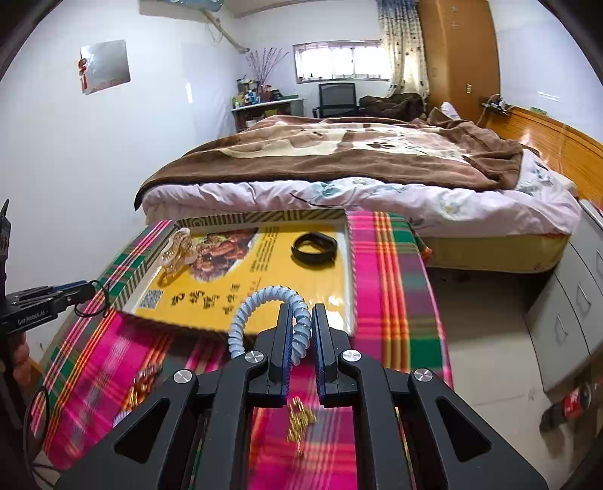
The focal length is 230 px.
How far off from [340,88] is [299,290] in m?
2.679

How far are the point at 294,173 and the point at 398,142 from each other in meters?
0.675

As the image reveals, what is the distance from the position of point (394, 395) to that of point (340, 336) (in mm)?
36

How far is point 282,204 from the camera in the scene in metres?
0.662

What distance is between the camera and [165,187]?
2.494 feet

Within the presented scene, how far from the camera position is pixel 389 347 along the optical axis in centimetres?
21.2

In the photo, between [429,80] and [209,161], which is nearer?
[209,161]

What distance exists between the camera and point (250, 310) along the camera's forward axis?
142 millimetres

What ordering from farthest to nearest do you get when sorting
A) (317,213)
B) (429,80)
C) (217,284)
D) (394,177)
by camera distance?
(429,80) → (394,177) → (317,213) → (217,284)

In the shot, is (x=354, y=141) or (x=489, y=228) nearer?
(x=489, y=228)

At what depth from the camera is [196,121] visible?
1.735 metres

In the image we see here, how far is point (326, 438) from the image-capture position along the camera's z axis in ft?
0.492

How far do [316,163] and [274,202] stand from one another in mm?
256

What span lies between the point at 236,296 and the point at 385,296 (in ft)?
0.608

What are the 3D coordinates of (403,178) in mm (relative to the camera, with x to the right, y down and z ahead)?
(338, -244, 675)

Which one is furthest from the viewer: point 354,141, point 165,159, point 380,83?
point 380,83

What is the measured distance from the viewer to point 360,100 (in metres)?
2.008

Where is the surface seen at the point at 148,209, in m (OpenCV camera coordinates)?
(-0.638, -0.183, 0.817)

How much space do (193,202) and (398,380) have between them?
2.691ft

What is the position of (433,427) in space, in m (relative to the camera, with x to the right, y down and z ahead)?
(0.036, 0.047, 0.041)

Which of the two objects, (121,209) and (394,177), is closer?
(394,177)

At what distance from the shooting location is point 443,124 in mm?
1322

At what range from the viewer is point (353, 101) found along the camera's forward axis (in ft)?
7.069
